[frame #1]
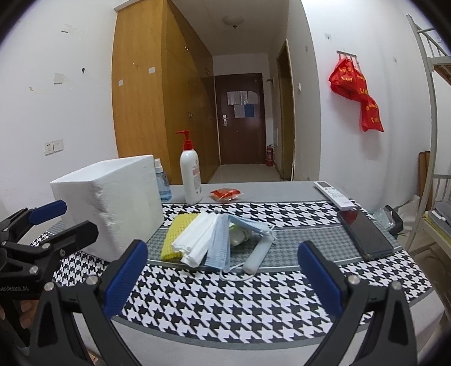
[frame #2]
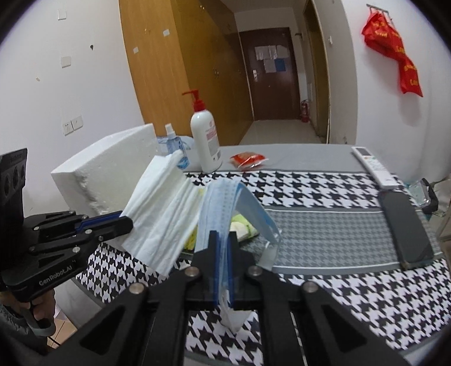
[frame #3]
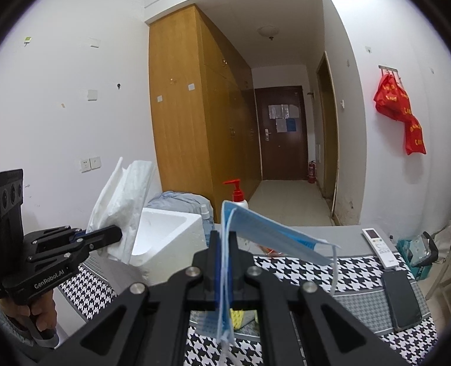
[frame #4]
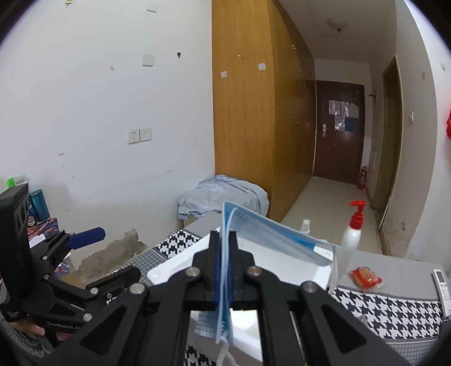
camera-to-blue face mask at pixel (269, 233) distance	13.9 cm
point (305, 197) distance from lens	257.5 cm
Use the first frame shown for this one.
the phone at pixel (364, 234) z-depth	26.4 cm
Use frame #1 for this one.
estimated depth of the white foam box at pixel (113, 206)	23.9 cm
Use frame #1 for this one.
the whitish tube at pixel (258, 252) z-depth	27.0 cm
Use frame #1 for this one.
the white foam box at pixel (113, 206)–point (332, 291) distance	28.6 cm
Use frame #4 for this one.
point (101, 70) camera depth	69.7 cm
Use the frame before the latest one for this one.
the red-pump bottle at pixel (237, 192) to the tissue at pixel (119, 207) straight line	30.2 cm
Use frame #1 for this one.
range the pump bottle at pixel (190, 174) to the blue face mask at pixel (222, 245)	24.8 cm
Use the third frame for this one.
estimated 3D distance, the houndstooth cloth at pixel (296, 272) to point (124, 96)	167.7 cm
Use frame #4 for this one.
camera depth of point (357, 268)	31.6 cm
